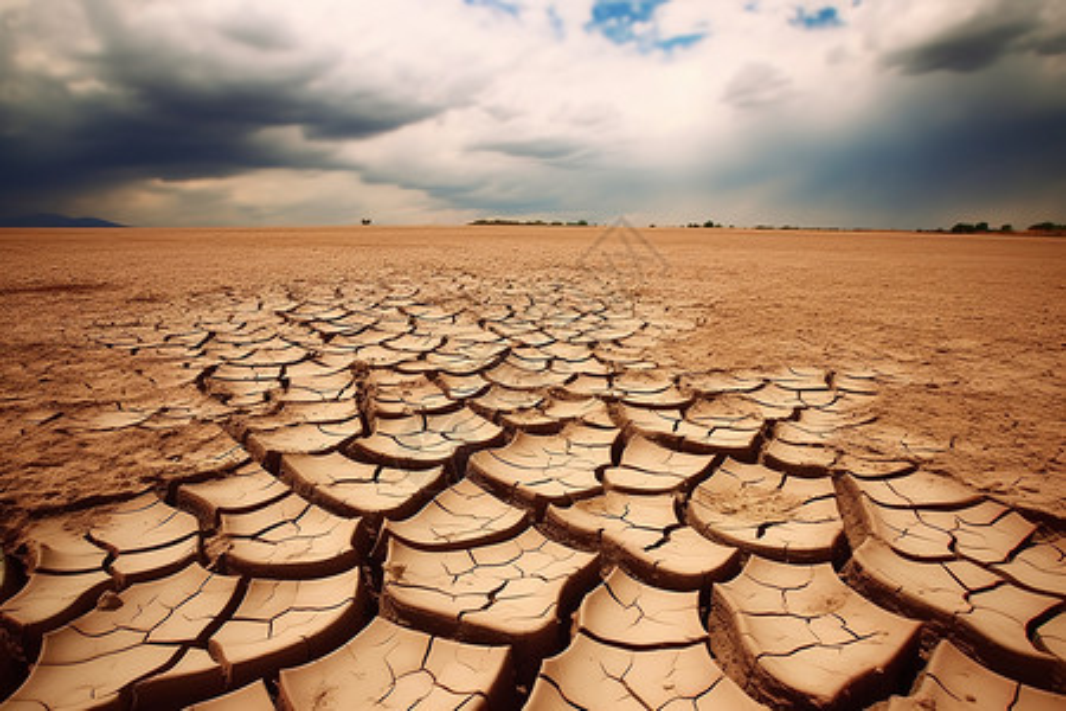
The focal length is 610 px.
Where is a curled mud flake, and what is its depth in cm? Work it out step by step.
Position in the image: (489, 591)
Opposite edges: (382, 591), (591, 586)
Span in pixels = sqrt((591 - 382)**2 + (591 - 586)**2) = 209 px
Actual span ~ 23.0 cm
Distance from the camera = focal length * actual span / span in pixels = 610 * 23.0 / 209 = 67.1 cm
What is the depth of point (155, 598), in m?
0.649
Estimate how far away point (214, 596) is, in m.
0.656
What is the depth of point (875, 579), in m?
0.676
